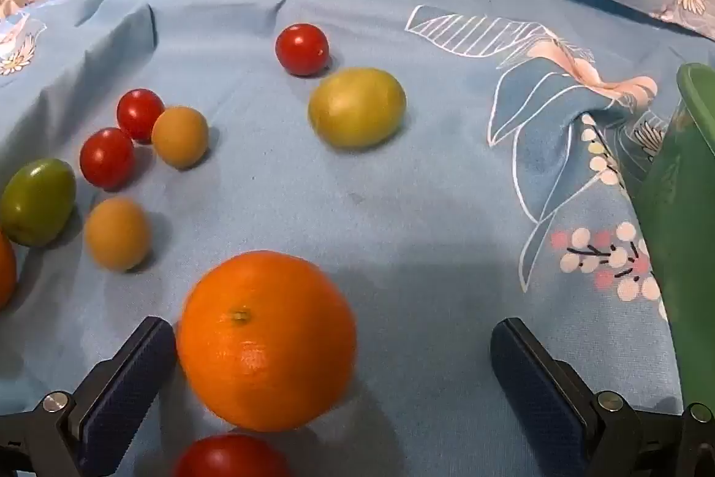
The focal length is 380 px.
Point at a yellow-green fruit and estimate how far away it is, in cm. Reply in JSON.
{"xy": [357, 108], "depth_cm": 15.2}
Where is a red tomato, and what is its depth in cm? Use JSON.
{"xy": [302, 45], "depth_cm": 18.8}
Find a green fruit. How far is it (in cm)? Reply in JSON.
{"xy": [37, 197], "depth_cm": 11.5}
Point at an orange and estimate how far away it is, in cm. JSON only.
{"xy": [265, 341], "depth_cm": 7.1}
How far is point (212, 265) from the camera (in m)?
0.129
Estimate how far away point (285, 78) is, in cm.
20.5
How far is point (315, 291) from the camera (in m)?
0.082
